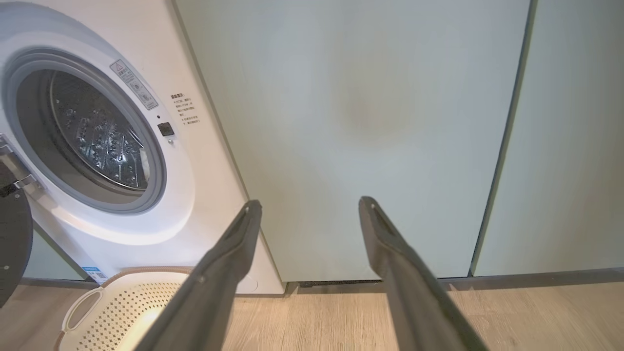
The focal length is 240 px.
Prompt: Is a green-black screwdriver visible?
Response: no

Prompt: Is the white washing machine @ x=204, y=195 less than 20 centimeters out from the lens? If something is missing from the image, reply 'can't see it'.
Response: no

Prompt: please estimate depth for point x=286, y=229
Use cm.
Response: From where the picture was taken, point x=286, y=229 is about 46.0 centimeters away.

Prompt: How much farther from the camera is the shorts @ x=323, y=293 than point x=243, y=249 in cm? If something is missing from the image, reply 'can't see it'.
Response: can't see it

Prompt: I want to know how far the cream basket @ x=113, y=302 is from the camera. Use cm. If something is missing from the image, reply 'can't see it'.
Response: The cream basket @ x=113, y=302 sits 57.3 centimeters from the camera.

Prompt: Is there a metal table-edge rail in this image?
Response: no

